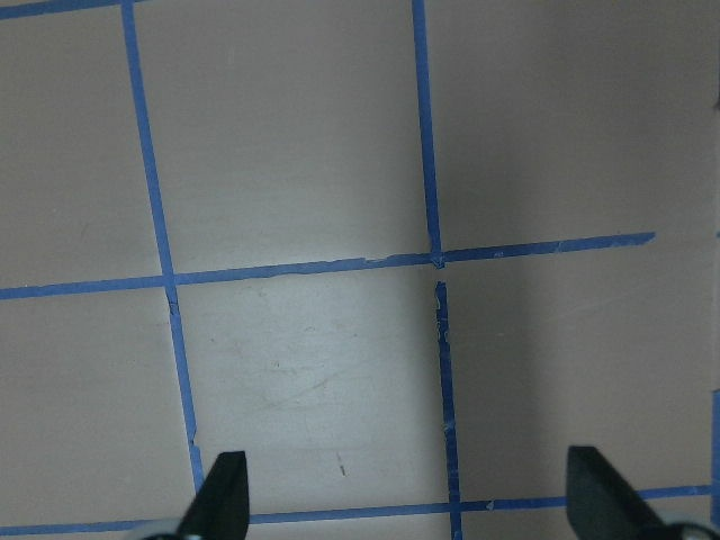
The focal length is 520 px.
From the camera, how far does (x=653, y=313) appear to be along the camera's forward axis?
45.7 centimetres

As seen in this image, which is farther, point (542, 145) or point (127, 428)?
point (127, 428)

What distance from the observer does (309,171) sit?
1.473 feet

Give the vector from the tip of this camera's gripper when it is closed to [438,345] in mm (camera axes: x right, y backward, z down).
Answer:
(55, -310, 9)

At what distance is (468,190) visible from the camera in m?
0.447

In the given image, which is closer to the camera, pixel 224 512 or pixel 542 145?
pixel 224 512

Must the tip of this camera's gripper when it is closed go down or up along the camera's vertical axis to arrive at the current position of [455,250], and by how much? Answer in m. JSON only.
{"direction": "up", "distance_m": 0.077}

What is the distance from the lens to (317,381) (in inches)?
18.89

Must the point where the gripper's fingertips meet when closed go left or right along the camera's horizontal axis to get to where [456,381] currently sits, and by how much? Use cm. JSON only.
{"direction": "right", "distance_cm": 7.2}

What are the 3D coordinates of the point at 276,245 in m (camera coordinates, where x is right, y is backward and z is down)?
(-0.077, -0.461, -0.023)

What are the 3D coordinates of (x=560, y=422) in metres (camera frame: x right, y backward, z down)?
(0.181, -0.477, 0.137)

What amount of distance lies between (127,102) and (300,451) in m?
0.348

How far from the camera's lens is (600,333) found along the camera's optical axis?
462mm

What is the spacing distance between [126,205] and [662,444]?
1.736 feet

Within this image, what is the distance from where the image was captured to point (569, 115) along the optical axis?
433 mm

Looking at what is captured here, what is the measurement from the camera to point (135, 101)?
44.5 cm

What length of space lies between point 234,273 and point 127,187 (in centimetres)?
11.9

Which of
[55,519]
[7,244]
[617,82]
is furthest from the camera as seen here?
[55,519]

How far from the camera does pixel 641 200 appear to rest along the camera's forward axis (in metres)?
0.442

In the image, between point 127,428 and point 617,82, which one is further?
point 127,428

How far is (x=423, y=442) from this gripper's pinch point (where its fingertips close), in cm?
34.3

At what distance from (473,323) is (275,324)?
0.178 meters

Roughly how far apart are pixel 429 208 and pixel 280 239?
5.21 inches

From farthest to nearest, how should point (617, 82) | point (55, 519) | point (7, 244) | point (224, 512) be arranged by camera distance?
point (55, 519), point (7, 244), point (617, 82), point (224, 512)

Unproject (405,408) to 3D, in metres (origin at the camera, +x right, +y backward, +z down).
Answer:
(0.039, -0.481, 0.126)

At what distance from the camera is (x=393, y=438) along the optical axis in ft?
1.594

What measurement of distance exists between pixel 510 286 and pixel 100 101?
388 mm
